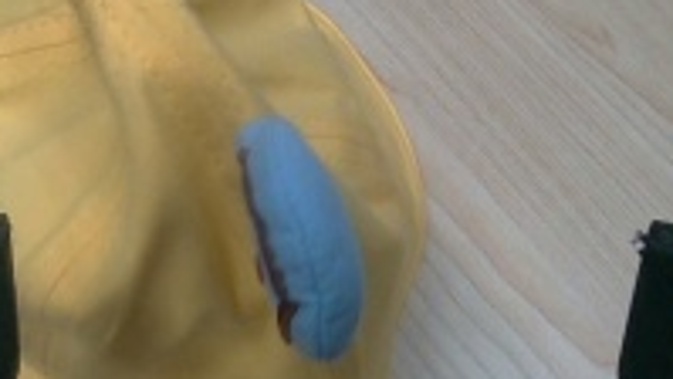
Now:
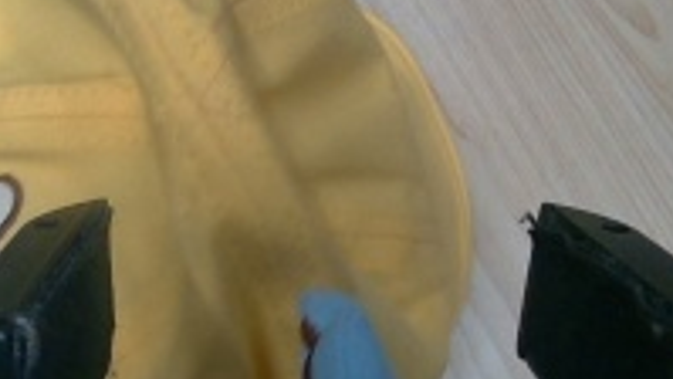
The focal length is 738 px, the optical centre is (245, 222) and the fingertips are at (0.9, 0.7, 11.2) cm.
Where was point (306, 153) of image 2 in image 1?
[240, 61]
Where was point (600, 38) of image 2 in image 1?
out of view
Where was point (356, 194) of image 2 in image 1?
[293, 97]
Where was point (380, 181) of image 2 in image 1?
[312, 89]
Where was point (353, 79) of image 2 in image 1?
[271, 6]
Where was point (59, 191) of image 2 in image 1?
[9, 125]
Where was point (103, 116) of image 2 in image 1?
[42, 47]
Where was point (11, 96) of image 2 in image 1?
out of view
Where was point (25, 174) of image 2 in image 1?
out of view
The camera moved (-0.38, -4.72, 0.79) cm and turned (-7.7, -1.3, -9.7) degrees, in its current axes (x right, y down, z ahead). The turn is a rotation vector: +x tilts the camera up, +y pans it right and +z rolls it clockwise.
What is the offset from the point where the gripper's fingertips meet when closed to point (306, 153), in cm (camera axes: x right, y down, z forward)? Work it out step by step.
Same point in image 1: (240, 61)
Lens distortion: small
With the camera's turn undone = (240, 61) rotated by (7.7, 1.3, 9.7) degrees = (294, -43)
Disparity in y = -43 − 153 = -196 px
Pixels from centre = -43 − 222 = -265 px
Depth = (focal length × move down − pixels from centre × move ahead) / disparity = (738 × (-4.72) − (-265) × 0.79) / (-196) = (-3483.36 − (-209.35)) / (-196) = -3274.01 / (-196) = 16.7 cm
Right of the camera = (x − centre x) × depth / focal length = (306 − 245) × 16.7 / 738 = 1.4 cm
Down from the camera = (y − centre y) × depth / focal length = (153 − 222) × 16.7 / 738 = -1.6 cm
From the fingertips = (right, down, depth) − fingertips = (1.4, -1.6, 16.7) − (0.9, 0.7, 11.2) = (0.5, -2.3, 5.5) cm
Would the fingertips close on that exact spot? no
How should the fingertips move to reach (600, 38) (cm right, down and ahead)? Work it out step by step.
Same point in image 1: out of view, so can't triangulate
Depth ≈ 28.9 cm
Right of the camera = (x − centre x) × depth / focal length = (600 − 245) × 28.9 / 738 = 13.9 cm
Down from the camera = (y − centre y) × depth / focal length = (38 − 222) × 28.9 / 738 = -7.2 cm
From the fingertips = (right, down, depth) − fingertips = (13.9, -7.2, 28.9) − (0.9, 0.7, 11.2) = (13.0, -7.9, 17.7) cm
Would the fingertips close on that exact spot? no
